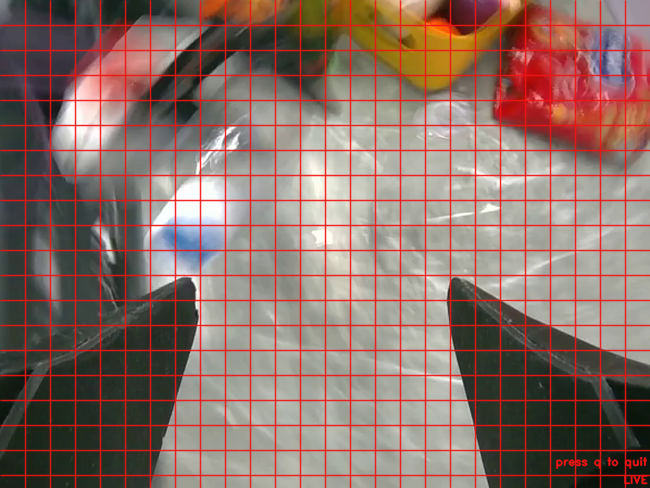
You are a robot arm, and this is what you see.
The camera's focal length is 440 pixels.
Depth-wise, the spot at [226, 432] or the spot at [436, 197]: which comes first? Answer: spot at [226, 432]
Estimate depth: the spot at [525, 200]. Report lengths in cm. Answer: 54.7
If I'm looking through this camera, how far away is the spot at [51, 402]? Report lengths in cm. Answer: 7.7
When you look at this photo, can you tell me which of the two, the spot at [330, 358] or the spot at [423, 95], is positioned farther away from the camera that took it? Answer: spot at [423, 95]
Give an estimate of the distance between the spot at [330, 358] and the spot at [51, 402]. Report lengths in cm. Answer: 41.3
